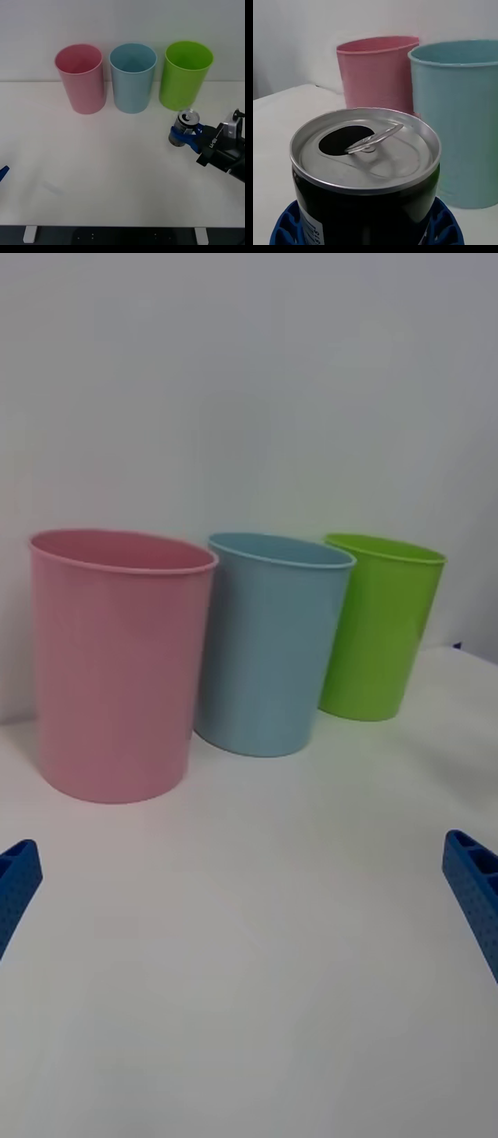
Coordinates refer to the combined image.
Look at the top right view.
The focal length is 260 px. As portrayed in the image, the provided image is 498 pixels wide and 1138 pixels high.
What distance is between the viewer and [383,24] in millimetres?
620

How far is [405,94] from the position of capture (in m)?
0.462

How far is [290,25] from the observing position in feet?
3.242

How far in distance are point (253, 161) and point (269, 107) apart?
1.139 feet

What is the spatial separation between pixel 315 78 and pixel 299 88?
0.097 m

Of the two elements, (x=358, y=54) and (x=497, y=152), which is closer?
(x=497, y=152)

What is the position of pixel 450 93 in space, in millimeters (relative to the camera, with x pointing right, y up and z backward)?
(92, 36, -315)

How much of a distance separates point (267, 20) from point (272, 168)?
88.7cm

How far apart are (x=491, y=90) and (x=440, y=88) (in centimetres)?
5.9

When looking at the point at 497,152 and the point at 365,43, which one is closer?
the point at 497,152

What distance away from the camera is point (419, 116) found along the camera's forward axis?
0.370 m

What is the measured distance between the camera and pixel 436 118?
34.3 centimetres

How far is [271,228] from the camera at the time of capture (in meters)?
0.393

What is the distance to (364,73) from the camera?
434 millimetres

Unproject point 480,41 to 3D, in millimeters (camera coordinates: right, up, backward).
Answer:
(169, 131, -411)

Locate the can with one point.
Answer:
(364, 191)

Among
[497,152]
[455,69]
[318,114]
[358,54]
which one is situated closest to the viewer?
[455,69]

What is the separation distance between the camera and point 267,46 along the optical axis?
4.160 ft
